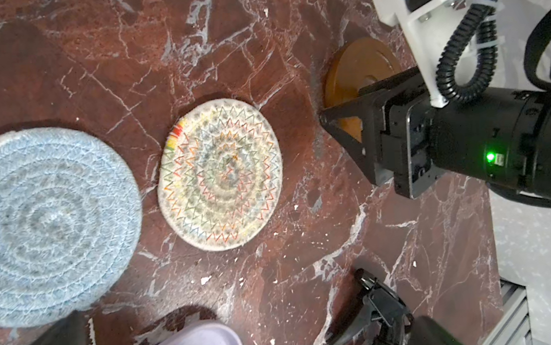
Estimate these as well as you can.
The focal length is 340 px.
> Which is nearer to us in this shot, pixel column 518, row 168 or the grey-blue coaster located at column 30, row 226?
The grey-blue coaster located at column 30, row 226.
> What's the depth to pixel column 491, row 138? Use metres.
Around 0.214 metres.
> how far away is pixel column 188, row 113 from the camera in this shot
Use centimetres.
Around 23.2 centimetres.
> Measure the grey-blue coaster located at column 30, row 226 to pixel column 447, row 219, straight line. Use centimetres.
Around 45.5 centimetres.
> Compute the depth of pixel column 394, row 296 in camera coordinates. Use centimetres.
Around 35.8 centimetres.
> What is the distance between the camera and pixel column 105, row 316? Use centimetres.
Around 21.4 centimetres.
